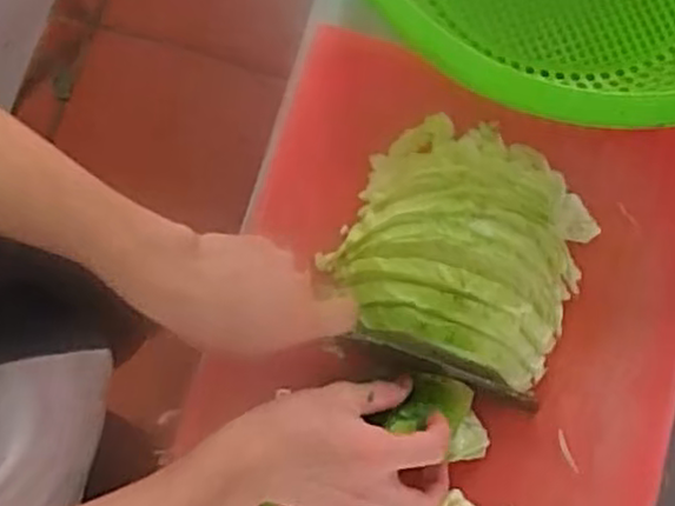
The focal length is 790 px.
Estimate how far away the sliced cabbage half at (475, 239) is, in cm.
58.4
